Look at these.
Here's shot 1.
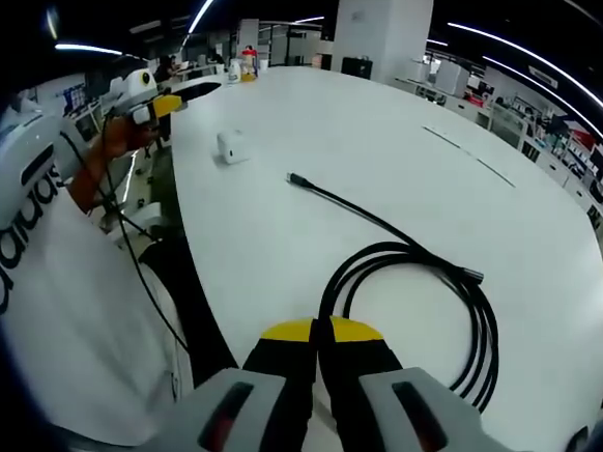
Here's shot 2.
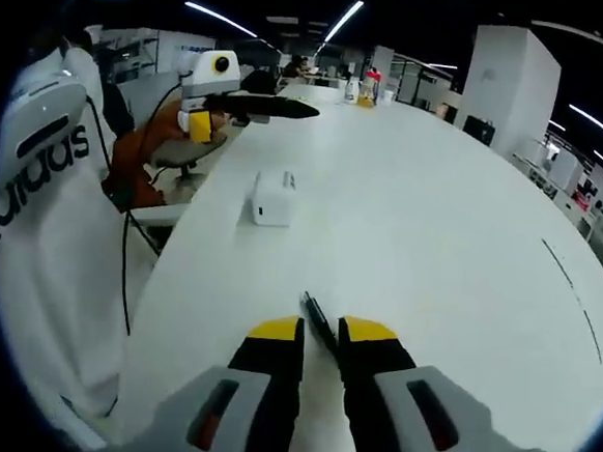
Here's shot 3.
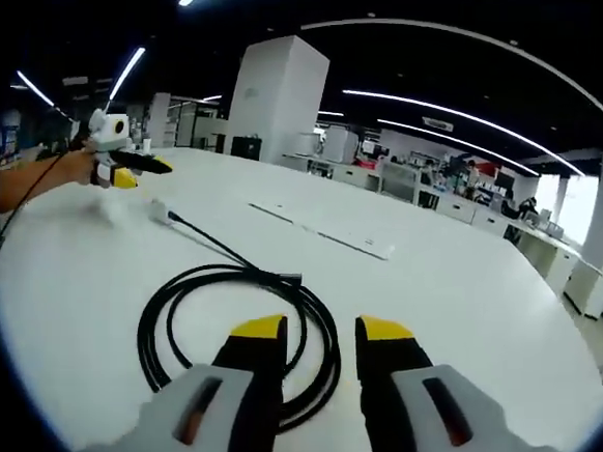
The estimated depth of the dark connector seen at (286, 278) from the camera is 0.22 m.
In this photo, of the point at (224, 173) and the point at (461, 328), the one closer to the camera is the point at (461, 328).
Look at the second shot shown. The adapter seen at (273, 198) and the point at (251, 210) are 0.04 m apart.
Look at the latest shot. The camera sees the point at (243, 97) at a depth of 2.99 m.
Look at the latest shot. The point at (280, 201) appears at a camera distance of 0.52 m.
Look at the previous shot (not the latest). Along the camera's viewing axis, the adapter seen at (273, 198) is 0.17 m out.
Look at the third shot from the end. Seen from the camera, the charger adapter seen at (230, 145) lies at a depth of 0.26 m.
